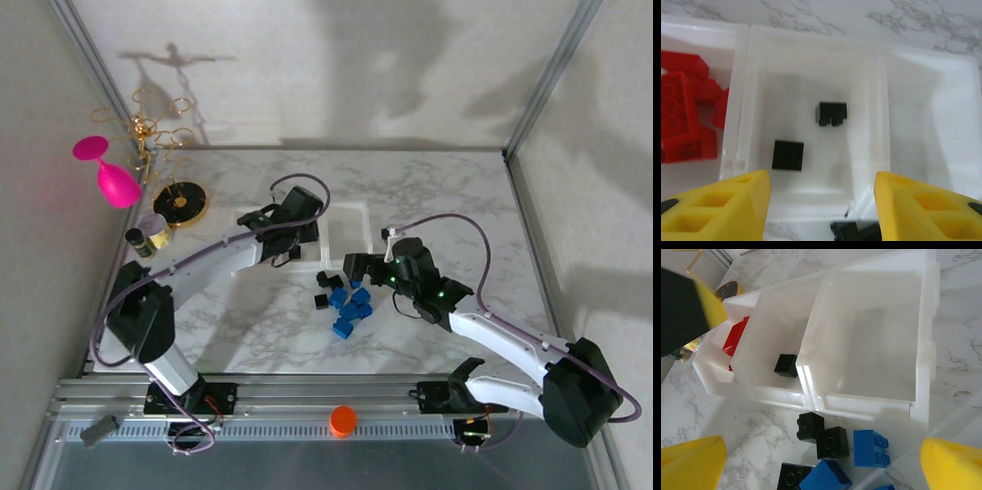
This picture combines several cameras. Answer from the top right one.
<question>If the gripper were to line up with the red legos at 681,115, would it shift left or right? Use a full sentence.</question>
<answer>Compared with the jaws, the red legos at 681,115 is off to the left.</answer>
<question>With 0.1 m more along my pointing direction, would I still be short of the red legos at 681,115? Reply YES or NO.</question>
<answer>NO</answer>
